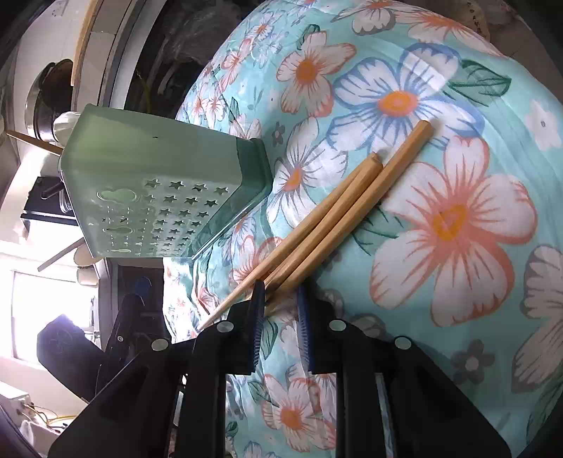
Query: Checking: how far is the point at <169, 265> from my camera right now in centimetres? Just the number.
Result: 32.3
Query: Checking: how far is the point at <322, 276> from my camera right now in centimetres? Just the number.
Result: 10.5
Query: Checking: how far is the point at <316, 409> from my camera right now in centimetres? Just the number.
Result: 9.3
Query: Checking: how far is the point at <418, 310> from my camera right now in centimetres? Just the number.
Result: 6.6
